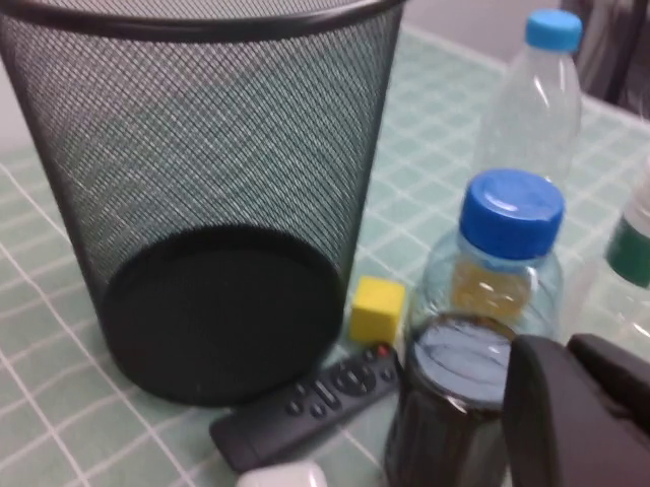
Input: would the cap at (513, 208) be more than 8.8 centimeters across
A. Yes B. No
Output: B. No
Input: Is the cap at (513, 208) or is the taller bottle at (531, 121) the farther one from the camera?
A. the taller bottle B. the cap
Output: A. the taller bottle
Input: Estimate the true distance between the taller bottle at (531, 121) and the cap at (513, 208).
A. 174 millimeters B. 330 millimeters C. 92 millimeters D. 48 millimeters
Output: A. 174 millimeters
